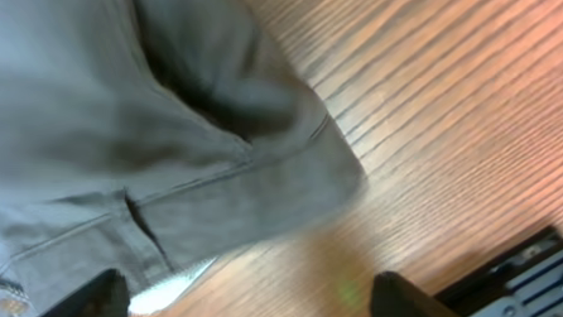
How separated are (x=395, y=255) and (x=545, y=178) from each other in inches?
4.27

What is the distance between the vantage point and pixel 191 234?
0.729 feet

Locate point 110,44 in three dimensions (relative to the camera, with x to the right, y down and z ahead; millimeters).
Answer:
(-75, -50, 172)

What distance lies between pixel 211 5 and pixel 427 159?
0.15 metres

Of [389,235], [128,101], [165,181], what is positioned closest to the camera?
[128,101]

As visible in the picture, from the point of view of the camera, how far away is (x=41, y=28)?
163 millimetres

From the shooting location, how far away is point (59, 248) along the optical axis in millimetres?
210

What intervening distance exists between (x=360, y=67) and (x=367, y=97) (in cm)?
1.8

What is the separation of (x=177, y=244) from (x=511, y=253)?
0.772 ft

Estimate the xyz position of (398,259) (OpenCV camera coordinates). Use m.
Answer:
(0.078, 0.067, 0.284)

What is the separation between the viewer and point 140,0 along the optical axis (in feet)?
0.55

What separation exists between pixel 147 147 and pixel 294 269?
5.03 inches

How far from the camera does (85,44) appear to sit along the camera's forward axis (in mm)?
169

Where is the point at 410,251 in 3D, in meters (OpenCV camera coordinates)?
(0.086, 0.062, 0.283)

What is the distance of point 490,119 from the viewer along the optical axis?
0.804 ft

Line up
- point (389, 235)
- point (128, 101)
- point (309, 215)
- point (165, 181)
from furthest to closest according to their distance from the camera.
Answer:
point (389, 235), point (309, 215), point (165, 181), point (128, 101)

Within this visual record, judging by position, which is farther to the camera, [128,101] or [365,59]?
[365,59]

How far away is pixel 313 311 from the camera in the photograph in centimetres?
29.0

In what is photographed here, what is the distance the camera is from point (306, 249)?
0.26 metres

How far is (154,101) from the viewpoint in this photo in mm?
189

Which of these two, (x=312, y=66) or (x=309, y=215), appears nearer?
(x=312, y=66)

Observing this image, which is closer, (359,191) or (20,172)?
(20,172)

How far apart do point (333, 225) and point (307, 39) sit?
11.6 centimetres
